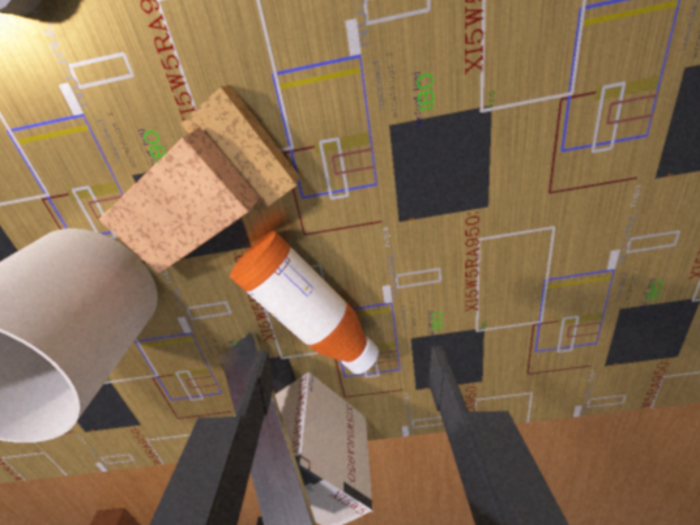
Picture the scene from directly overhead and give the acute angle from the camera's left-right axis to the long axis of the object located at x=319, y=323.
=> 51°
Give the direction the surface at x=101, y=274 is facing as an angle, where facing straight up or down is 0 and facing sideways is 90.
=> 90°
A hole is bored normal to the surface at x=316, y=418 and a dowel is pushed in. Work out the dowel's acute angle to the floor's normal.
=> 90°
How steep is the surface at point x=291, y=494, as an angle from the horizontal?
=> 55°
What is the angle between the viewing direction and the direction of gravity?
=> 27°
